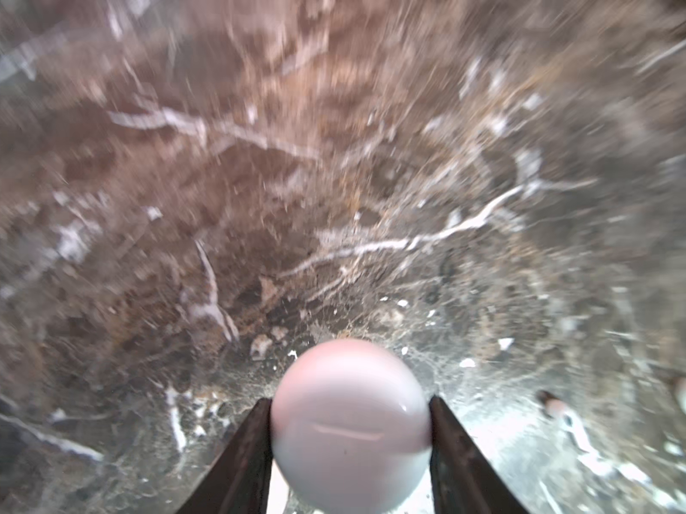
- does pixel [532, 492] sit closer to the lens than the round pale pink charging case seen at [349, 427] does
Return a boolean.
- False
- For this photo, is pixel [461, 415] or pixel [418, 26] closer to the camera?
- Pixel [461, 415]
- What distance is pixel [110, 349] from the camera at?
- 0.208 m
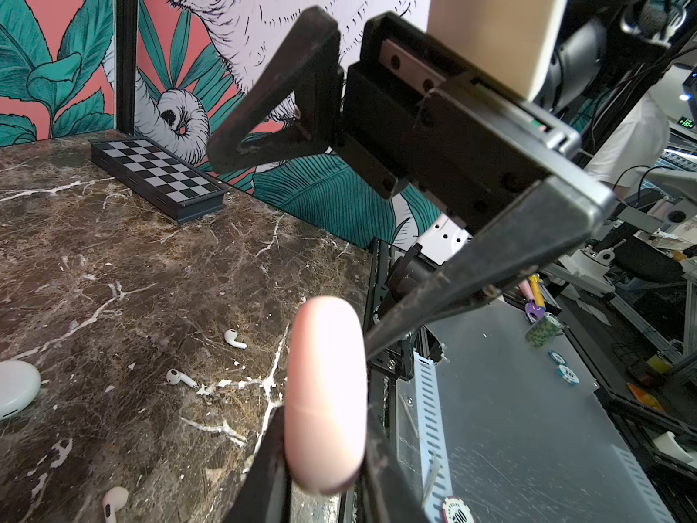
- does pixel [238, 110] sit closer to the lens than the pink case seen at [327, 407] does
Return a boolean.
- False
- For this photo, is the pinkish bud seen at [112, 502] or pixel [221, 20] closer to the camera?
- The pinkish bud seen at [112, 502]
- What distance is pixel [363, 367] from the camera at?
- 0.076 m
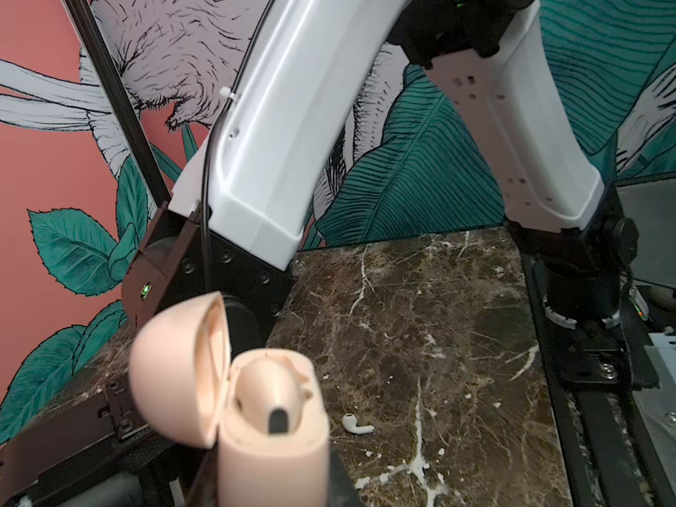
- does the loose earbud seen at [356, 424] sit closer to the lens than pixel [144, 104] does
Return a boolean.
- True
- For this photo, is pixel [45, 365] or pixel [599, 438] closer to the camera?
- Pixel [599, 438]
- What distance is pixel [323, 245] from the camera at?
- 0.900 m
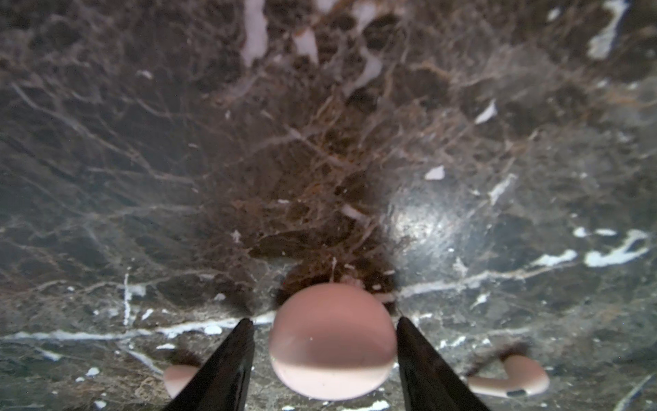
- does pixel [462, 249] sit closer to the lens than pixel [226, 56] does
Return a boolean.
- False
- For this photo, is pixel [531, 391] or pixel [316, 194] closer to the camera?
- Pixel [316, 194]
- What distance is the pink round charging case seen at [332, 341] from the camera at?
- 0.077 m
